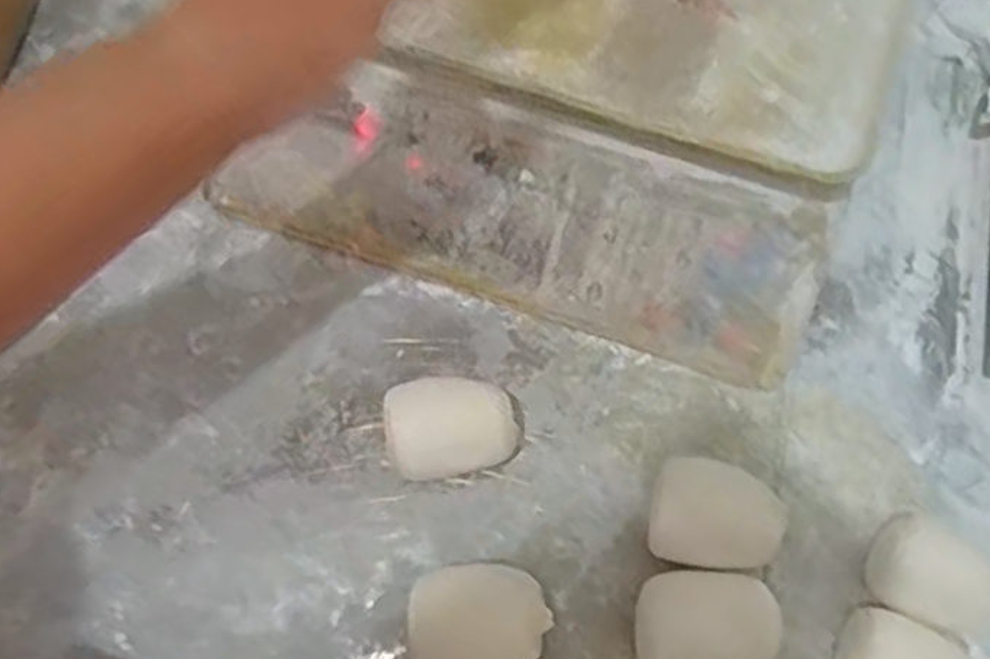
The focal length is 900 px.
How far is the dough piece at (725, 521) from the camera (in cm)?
44.6
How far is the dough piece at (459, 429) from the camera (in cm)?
44.8
